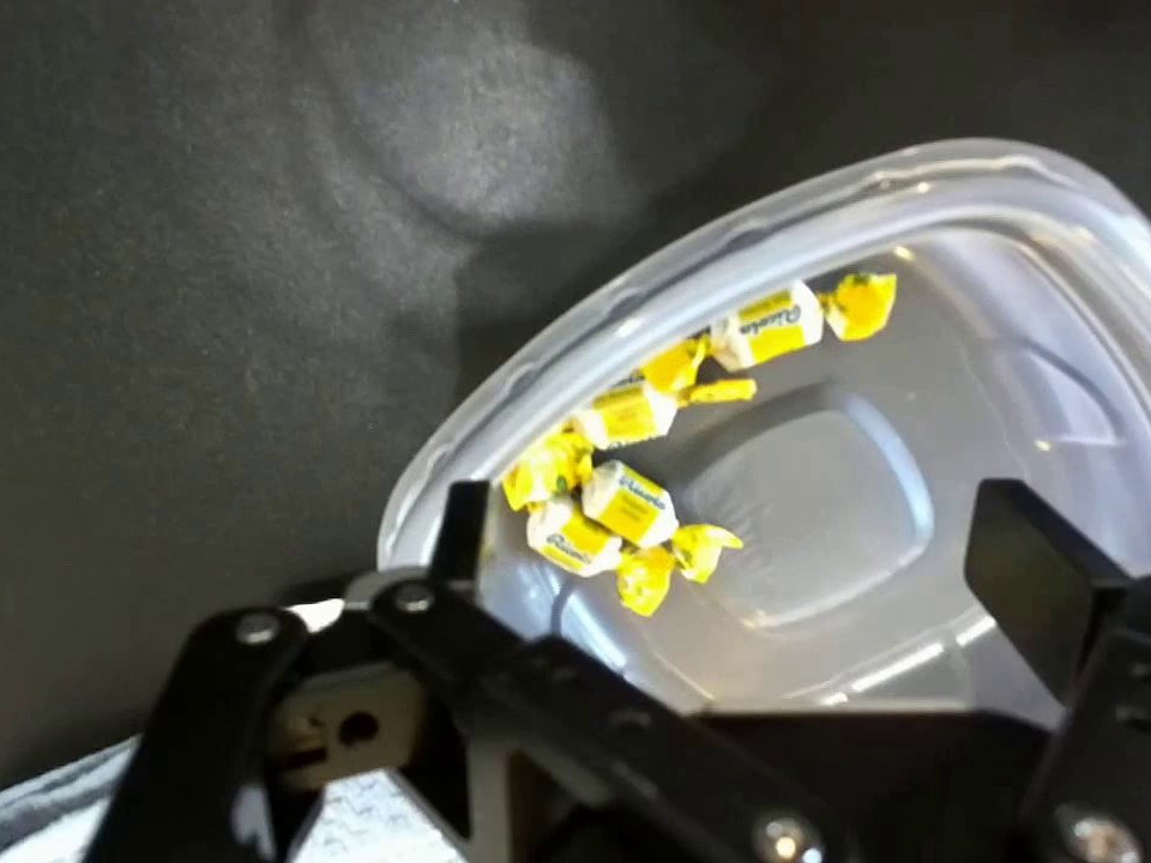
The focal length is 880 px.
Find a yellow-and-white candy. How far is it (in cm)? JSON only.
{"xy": [626, 501], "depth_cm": 21.9}
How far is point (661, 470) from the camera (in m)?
0.227
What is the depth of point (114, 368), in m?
0.224
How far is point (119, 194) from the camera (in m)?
0.206
